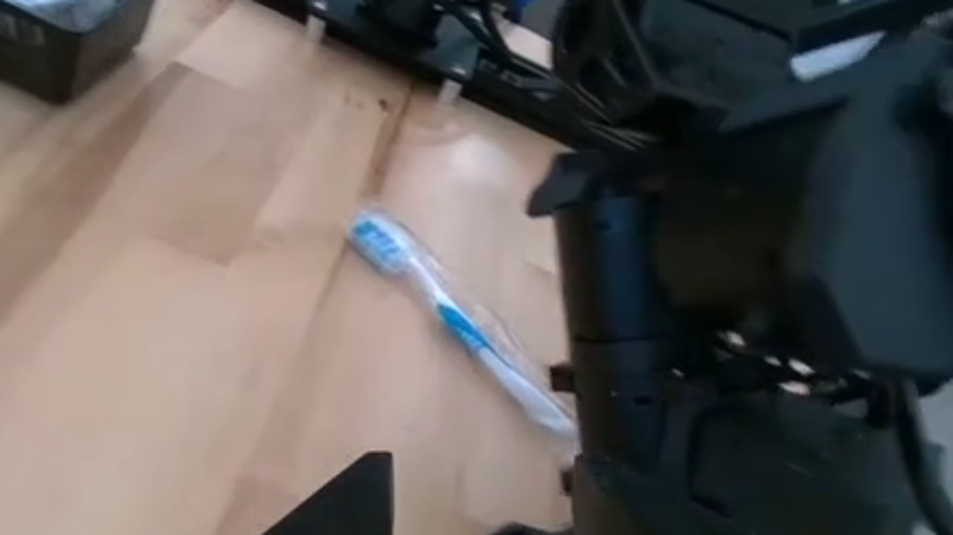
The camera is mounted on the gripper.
- depth reading for the wrapped blue toothbrush @ column 451, row 317: 36.3 centimeters
